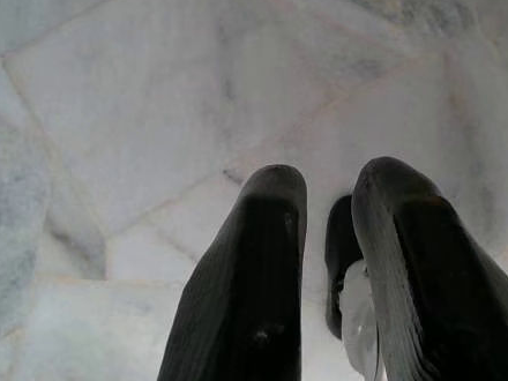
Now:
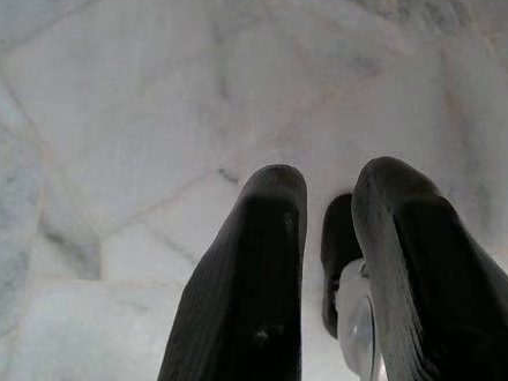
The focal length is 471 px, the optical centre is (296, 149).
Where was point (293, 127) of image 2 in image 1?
[298, 128]
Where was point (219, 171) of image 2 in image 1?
[224, 172]
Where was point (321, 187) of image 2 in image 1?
[324, 188]
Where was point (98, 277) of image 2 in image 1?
[103, 277]
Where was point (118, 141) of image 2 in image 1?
[123, 141]
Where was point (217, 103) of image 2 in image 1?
[222, 104]
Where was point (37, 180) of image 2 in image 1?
[43, 180]
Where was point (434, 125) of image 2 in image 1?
[438, 127]
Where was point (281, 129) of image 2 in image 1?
[285, 131]
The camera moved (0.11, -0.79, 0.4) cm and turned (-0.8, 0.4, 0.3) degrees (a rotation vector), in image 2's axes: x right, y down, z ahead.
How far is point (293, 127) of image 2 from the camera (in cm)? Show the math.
Match in image 1: (298, 128)
Lens distortion: small
With the camera's turn undone = (298, 128) rotated by (0.8, -0.4, -0.3) degrees = (295, 121)
Shift in y = 121 - 127 = -6 px, too small to triangulate
Depth by eye ≈ 69.9 cm
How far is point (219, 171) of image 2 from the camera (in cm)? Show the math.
Match in image 1: (224, 172)
Lens distortion: small
With the camera's turn undone = (224, 172) rotated by (0.8, -0.4, -0.3) degrees = (221, 166)
Shift in y = 166 - 171 = -5 px, too small to triangulate
Depth by eye ≈ 69.2 cm
